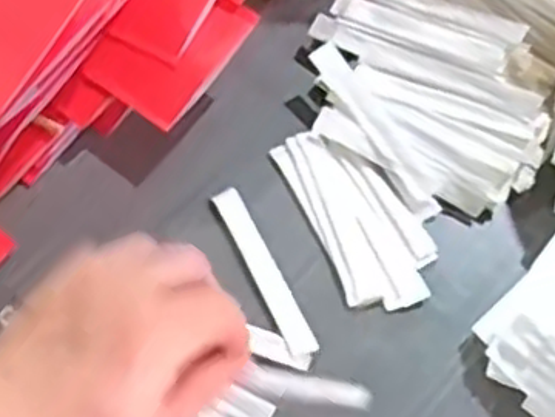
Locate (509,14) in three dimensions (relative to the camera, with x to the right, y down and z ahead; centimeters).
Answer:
(11.7, -9.8, 46.6)

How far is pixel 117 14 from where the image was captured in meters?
0.43

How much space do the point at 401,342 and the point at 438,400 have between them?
31 mm

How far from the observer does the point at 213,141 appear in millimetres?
458

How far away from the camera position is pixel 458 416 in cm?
41.1

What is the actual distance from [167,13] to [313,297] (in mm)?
152

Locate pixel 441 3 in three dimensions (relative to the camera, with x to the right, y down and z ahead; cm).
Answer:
(8.6, -10.7, 48.0)

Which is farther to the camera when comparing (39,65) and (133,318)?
(39,65)

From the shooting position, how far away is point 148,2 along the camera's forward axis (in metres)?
0.44

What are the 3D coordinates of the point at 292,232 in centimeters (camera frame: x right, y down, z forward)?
(0.7, 1.1, 43.9)

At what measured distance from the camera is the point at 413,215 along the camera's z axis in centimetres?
44.8

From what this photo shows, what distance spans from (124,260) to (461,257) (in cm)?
18.1

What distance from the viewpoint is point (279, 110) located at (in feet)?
1.54

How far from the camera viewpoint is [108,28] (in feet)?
1.42

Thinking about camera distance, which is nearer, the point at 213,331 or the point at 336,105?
the point at 213,331

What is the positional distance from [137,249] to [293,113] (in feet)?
0.50

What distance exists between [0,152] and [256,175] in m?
0.12

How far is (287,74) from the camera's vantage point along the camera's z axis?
0.48m

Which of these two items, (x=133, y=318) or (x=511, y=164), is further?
(x=511, y=164)

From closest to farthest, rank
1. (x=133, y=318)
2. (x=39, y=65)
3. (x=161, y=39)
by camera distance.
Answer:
(x=133, y=318), (x=39, y=65), (x=161, y=39)

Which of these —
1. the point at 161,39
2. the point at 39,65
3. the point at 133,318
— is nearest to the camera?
the point at 133,318

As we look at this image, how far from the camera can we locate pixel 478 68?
45.3 centimetres

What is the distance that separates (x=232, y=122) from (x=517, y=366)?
0.18 meters
